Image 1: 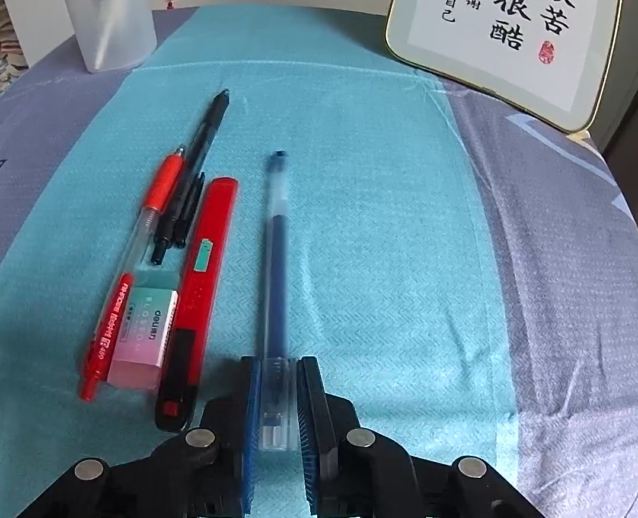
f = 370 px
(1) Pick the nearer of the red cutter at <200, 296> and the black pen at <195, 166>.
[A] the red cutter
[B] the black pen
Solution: [A] the red cutter
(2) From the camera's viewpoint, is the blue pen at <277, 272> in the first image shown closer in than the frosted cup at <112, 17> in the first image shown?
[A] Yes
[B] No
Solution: [A] Yes
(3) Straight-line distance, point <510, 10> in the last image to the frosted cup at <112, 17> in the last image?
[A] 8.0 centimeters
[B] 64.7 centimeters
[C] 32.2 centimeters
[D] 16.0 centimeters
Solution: [C] 32.2 centimeters
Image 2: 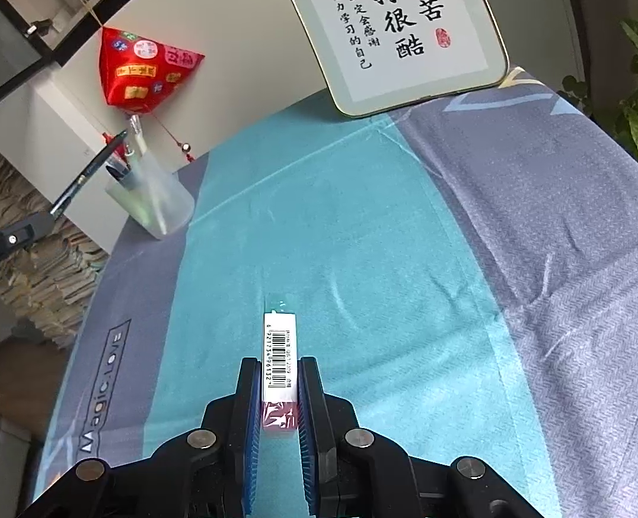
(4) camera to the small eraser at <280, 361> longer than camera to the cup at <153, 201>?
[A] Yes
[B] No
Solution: [B] No
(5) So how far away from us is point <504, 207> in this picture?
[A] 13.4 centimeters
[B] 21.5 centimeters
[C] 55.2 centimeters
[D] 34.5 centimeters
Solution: [B] 21.5 centimeters
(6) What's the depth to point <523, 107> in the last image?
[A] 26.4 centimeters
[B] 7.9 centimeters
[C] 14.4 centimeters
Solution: [A] 26.4 centimeters
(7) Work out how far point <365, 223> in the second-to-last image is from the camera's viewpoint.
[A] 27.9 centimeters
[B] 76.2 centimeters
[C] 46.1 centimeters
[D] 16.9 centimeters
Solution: [D] 16.9 centimeters
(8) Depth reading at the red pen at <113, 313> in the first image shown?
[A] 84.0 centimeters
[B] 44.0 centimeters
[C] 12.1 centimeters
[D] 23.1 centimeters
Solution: [C] 12.1 centimeters
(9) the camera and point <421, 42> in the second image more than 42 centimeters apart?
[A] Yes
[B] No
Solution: [B] No
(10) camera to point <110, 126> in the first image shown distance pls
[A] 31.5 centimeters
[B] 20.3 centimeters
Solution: [B] 20.3 centimeters
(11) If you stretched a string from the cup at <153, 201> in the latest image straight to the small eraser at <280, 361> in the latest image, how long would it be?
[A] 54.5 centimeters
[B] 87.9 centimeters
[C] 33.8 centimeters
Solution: [C] 33.8 centimeters
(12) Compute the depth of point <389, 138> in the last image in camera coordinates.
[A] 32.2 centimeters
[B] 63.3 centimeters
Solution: [A] 32.2 centimeters
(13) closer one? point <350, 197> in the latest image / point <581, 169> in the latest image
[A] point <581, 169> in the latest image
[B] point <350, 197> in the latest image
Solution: [A] point <581, 169> in the latest image
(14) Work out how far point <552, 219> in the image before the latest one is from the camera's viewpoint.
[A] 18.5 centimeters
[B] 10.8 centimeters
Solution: [A] 18.5 centimeters
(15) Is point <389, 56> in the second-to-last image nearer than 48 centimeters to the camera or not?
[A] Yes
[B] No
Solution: [A] Yes
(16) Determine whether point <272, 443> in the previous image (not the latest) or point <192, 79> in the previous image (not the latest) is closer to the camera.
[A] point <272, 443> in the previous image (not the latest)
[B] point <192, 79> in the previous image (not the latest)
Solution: [A] point <272, 443> in the previous image (not the latest)
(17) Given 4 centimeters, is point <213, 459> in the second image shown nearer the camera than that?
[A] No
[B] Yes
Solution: [A] No
